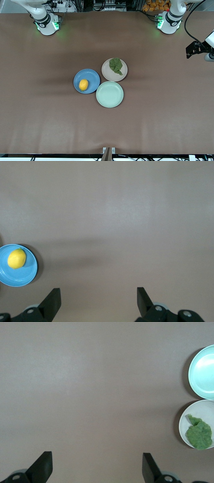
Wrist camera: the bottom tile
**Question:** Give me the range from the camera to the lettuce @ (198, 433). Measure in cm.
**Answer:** 58.9

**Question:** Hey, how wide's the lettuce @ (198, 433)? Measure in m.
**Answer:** 0.099

